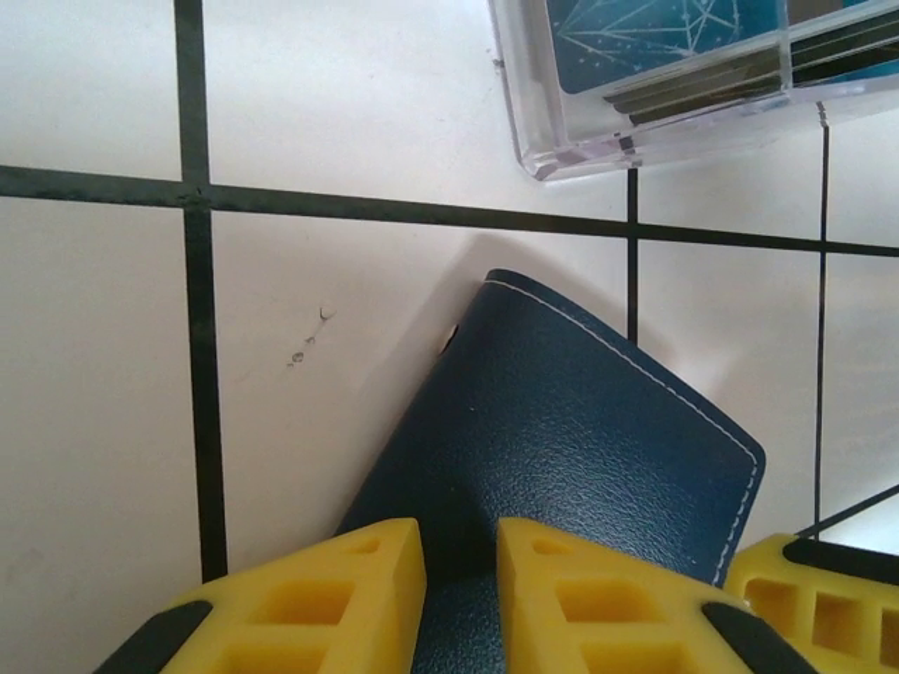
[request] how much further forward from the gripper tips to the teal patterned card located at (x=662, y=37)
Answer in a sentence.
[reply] Projected onto the approach axis, the distance from the fingertips to the teal patterned card located at (x=662, y=37) comes to 4.5 cm.
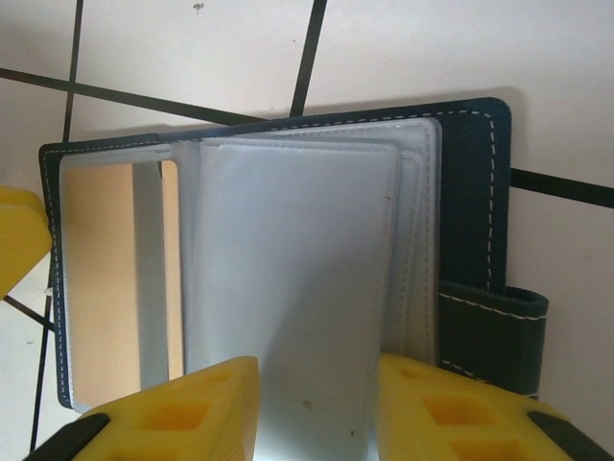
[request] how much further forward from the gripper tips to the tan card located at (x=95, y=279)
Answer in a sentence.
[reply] Projected onto the approach axis, the distance from the fingertips to the tan card located at (x=95, y=279) comes to 4.4 cm.
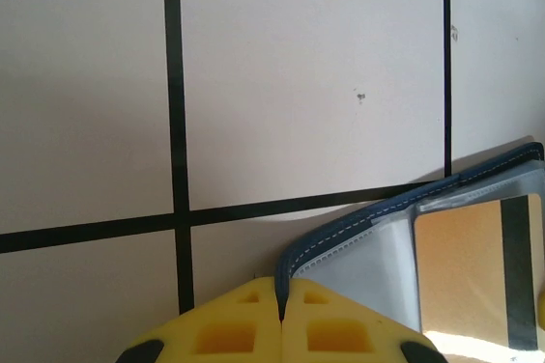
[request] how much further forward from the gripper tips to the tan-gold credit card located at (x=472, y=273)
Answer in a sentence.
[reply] Projected onto the approach axis, the distance from the fingertips to the tan-gold credit card located at (x=472, y=273) comes to 3.2 cm.
